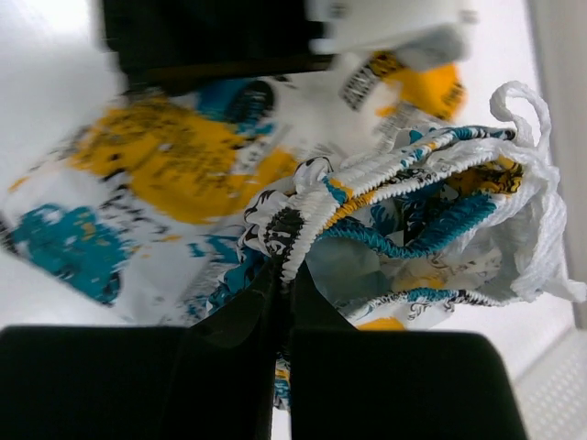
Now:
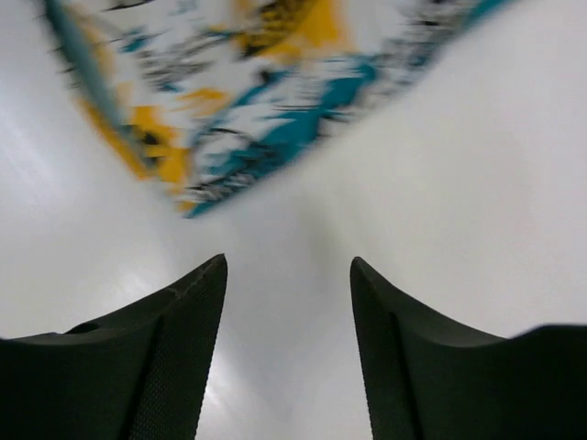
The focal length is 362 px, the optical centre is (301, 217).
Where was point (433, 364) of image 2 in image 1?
on the gripper
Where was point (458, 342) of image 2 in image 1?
on the gripper
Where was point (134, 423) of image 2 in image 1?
on the gripper
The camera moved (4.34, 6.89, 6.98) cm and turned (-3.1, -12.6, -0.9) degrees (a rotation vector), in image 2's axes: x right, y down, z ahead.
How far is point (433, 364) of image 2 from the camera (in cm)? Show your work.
Match in image 1: it moves with the camera, so can't triangulate
Depth by eye ≈ 5.4 cm
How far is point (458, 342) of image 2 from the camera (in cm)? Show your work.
Match in image 1: it moves with the camera, so can't triangulate
Depth by eye ≈ 6.4 cm
